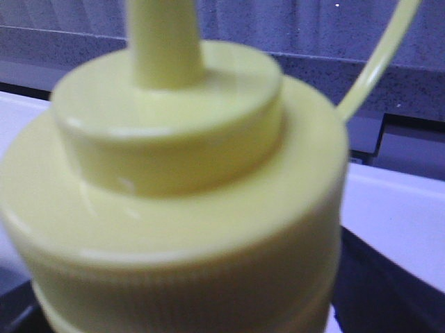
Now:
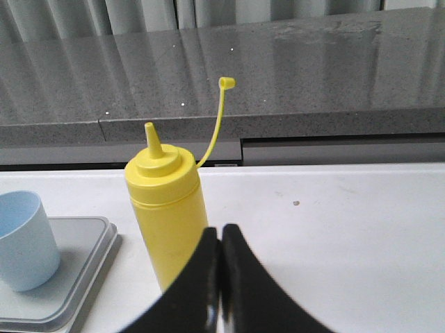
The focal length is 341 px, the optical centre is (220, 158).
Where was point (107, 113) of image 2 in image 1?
hidden
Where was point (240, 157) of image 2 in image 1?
[373, 150]
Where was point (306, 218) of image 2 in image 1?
out of view
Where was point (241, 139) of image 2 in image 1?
[386, 116]
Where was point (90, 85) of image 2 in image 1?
out of view
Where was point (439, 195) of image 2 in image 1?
out of view
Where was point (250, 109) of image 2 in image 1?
[430, 58]
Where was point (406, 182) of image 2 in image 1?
out of view
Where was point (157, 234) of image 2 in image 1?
out of view
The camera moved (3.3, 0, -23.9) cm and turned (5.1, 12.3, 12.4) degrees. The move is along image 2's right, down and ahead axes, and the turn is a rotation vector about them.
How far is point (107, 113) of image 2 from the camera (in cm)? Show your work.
In image 1: hidden, so can't triangulate
Depth by eye ≈ 57.2 cm
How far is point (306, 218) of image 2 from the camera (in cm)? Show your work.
In image 1: out of view, so can't triangulate
Depth by eye ≈ 44.9 cm
